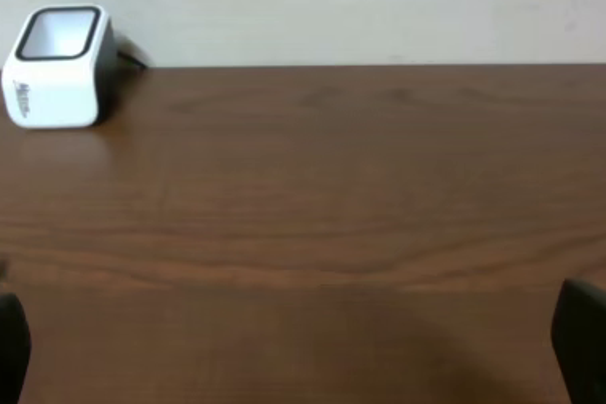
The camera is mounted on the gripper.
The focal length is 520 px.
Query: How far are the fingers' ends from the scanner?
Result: 44.0 centimetres
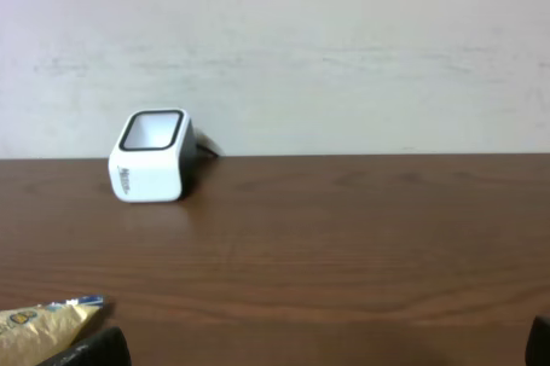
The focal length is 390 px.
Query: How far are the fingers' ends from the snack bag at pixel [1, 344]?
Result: 26.7 centimetres
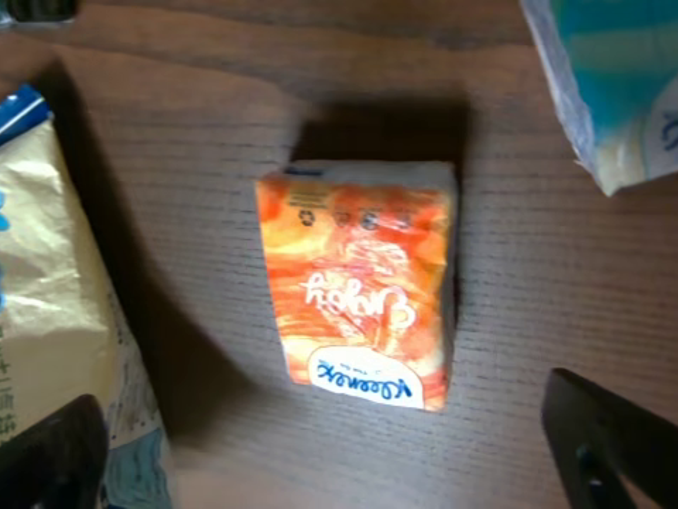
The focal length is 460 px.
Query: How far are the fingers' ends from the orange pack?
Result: 4.3 centimetres
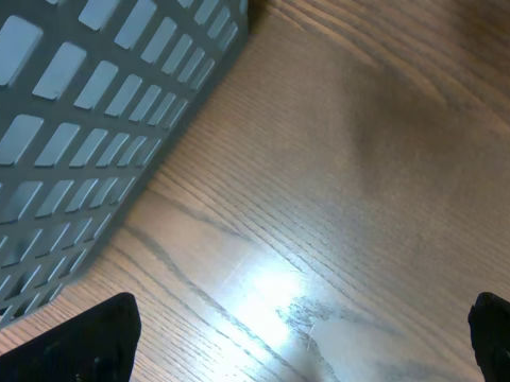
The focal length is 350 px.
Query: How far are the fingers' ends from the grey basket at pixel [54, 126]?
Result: 14.9 centimetres
